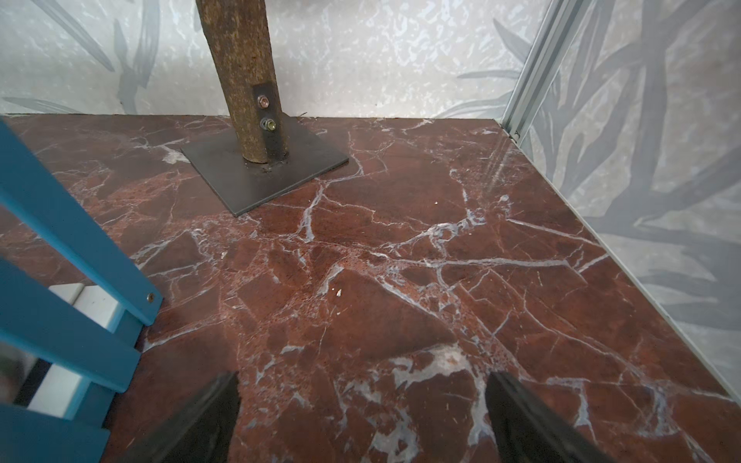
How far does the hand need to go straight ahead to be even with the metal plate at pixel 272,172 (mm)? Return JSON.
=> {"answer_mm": 221}
